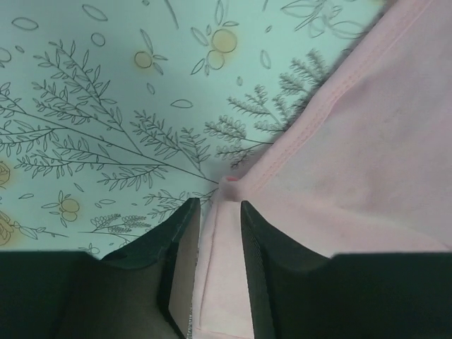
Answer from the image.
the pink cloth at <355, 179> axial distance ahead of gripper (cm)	3.2
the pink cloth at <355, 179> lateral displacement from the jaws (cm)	right 9.1
